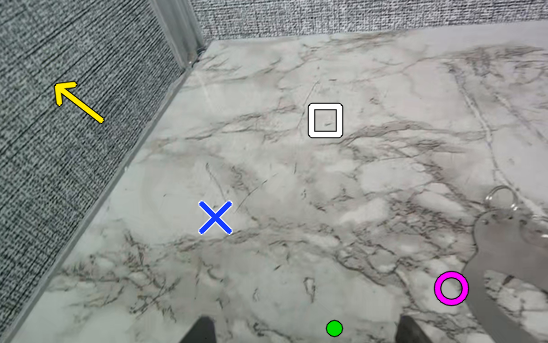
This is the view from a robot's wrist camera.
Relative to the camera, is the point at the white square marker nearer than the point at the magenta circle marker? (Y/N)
N.
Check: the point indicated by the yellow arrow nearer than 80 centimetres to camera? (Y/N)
Y.
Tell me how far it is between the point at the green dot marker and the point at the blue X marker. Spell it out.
Thirteen centimetres.
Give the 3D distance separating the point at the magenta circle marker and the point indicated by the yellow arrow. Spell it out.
Forty centimetres.
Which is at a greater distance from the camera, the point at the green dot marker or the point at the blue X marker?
The point at the blue X marker.
